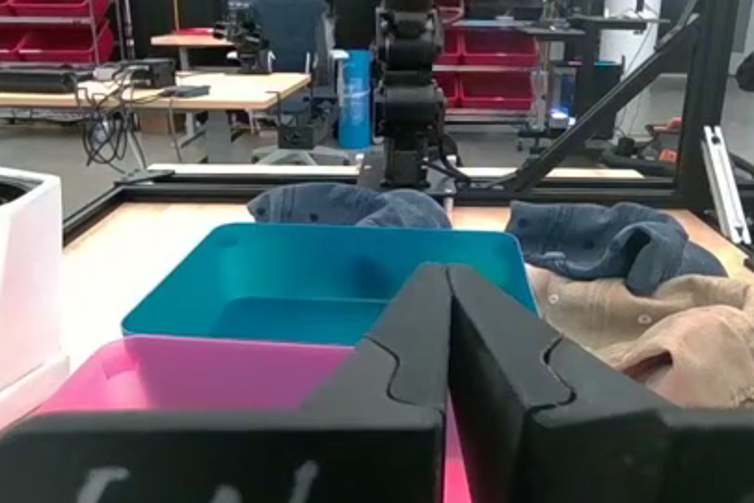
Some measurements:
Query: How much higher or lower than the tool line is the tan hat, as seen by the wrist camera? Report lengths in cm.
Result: down: 13.9 cm
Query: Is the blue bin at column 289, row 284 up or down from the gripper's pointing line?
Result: down
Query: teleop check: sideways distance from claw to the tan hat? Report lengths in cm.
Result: right: 17.5 cm
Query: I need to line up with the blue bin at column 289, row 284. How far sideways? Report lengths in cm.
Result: left: 10.0 cm
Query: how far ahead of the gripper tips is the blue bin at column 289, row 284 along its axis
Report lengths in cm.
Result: 36.1 cm
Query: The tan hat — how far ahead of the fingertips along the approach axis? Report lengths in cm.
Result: 18.6 cm
